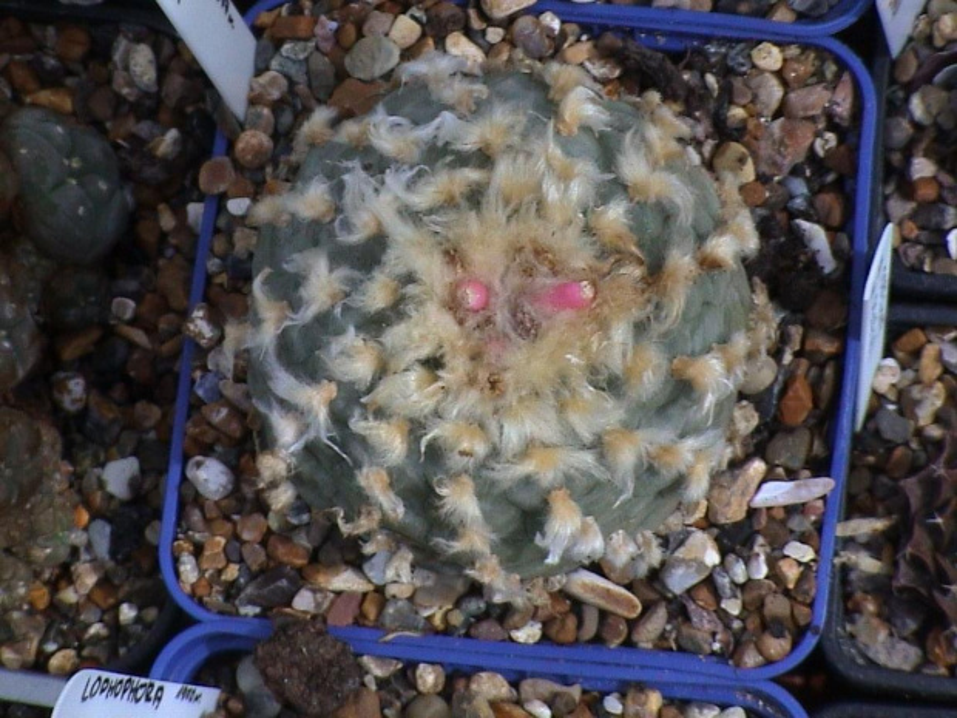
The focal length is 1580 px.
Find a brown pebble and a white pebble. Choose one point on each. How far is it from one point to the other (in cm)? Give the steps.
Brown pebble: pixel (355, 96), depth ≈ 27.1 cm
White pebble: pixel (791, 491), depth ≈ 26.3 cm
Gap in the image plane ≈ 9.9 cm
Depth gap = 27.1 - 26.3 = 0.8 cm
Distance = √(gap in the image plane² + depth gap²) = √(9.9² + 0.8²) = 9.9 cm
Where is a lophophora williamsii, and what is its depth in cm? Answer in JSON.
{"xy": [500, 318], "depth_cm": 19.5}
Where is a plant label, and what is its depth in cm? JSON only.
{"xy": [874, 320], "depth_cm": 24.7}
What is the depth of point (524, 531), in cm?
21.4
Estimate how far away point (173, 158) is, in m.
0.281
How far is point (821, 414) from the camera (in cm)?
26.8
